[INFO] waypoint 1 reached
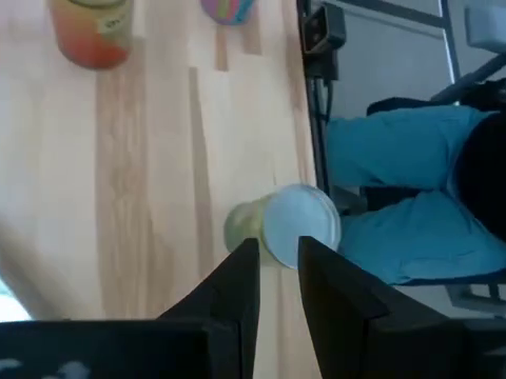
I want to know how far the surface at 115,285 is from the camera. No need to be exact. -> ~301 millimeters.
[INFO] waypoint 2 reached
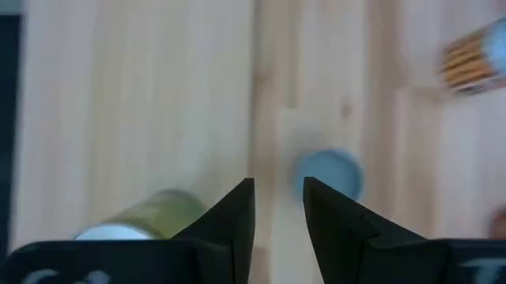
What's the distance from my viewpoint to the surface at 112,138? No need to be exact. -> ~226 millimeters.
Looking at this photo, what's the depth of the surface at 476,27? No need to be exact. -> ~276 millimeters.
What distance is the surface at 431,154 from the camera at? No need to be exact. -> ~273 millimeters.
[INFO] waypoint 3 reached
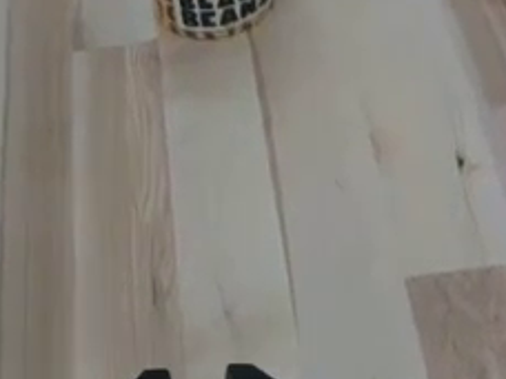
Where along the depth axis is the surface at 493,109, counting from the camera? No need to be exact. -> ~339 millimeters.
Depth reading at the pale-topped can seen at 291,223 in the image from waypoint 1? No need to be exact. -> ~273 millimeters.
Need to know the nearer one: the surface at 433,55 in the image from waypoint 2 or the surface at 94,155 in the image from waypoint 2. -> The surface at 94,155 in the image from waypoint 2.
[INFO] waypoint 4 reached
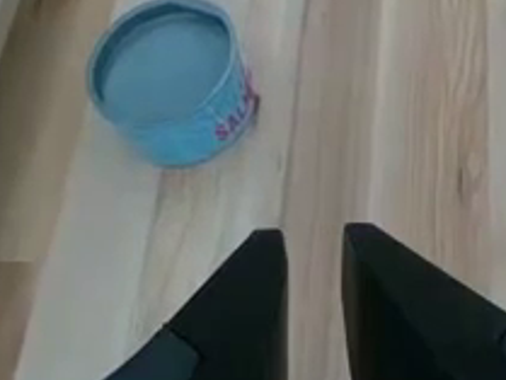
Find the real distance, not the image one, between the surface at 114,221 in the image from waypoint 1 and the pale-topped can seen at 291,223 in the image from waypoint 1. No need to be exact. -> ~162 millimeters.
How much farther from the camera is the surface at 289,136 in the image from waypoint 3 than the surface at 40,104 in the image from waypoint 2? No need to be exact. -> 110 millimeters.
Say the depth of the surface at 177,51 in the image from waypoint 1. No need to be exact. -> ~365 millimeters.
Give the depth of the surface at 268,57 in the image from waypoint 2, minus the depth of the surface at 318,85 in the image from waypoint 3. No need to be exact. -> -76 millimeters.
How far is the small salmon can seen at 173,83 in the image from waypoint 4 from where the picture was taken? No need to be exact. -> ~320 millimeters.
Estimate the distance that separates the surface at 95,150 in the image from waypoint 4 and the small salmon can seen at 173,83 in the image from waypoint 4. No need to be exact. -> ~53 millimeters.
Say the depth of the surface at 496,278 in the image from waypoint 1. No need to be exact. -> ~805 millimeters.
